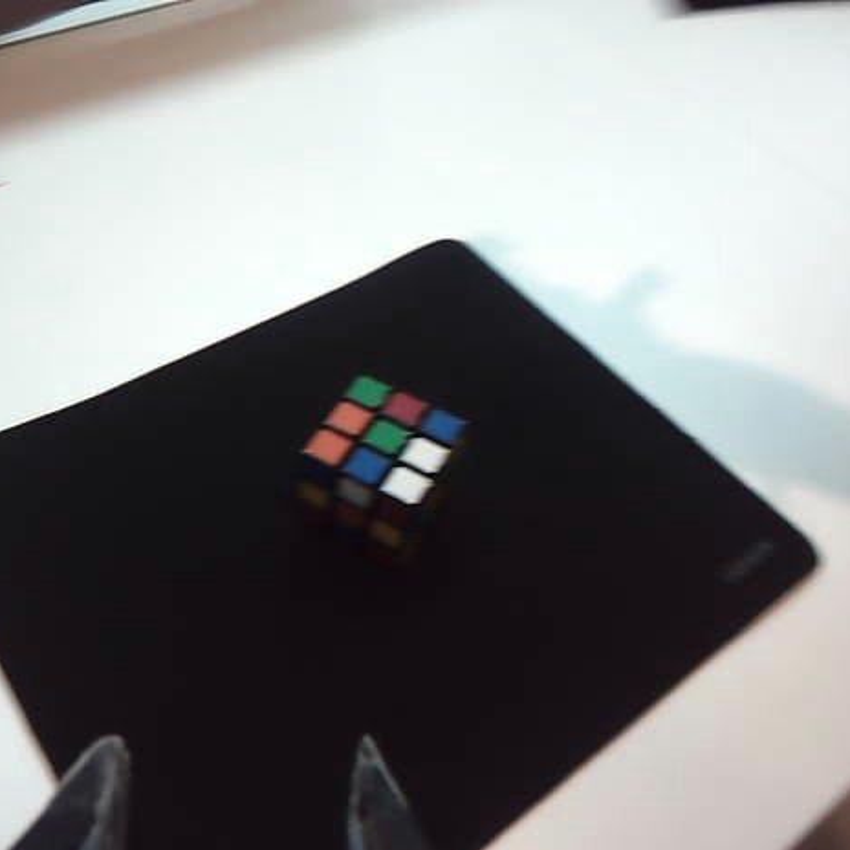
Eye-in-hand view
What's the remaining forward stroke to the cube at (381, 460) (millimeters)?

251 millimeters forward.

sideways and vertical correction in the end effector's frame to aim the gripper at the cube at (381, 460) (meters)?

Move 0.034 meters right and 0.105 meters down.

